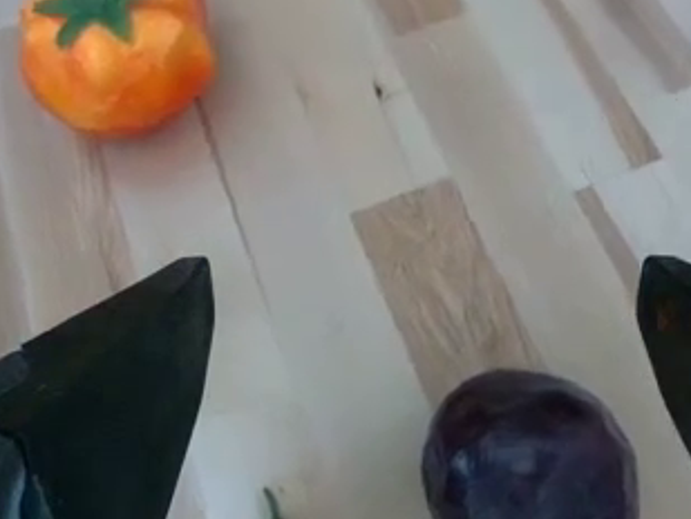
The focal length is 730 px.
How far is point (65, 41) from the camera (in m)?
0.262
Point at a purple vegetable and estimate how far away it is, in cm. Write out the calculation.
Location: (528, 464)
Opposite edges: (421, 466), (636, 466)
Apparent size = 636 - 421 = 215 px
Actual size: about 6.4 cm
Depth = focal length * actual size / apparent size = 730 * 6.4 / 215 = 21.7 cm
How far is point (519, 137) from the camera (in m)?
0.310
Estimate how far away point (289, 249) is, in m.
0.288
